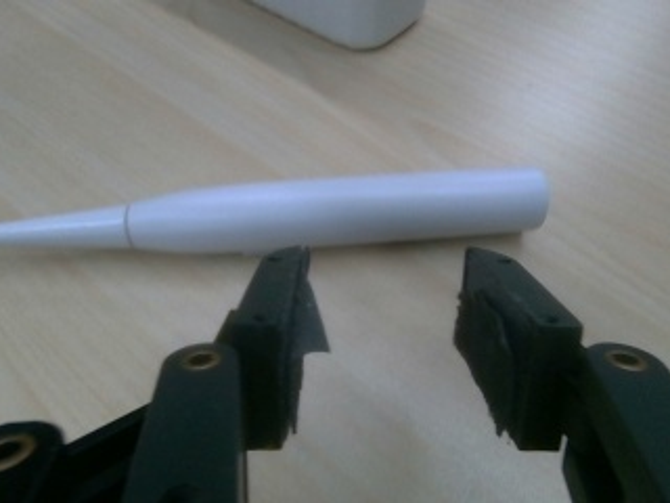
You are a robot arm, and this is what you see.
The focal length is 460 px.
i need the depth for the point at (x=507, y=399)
About 7.6 cm.

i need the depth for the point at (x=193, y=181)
About 19.1 cm.

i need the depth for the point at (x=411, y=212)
About 16.4 cm.

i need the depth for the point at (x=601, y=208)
About 19.2 cm.

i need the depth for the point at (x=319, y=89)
About 22.6 cm.

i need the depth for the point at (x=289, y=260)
About 9.4 cm.

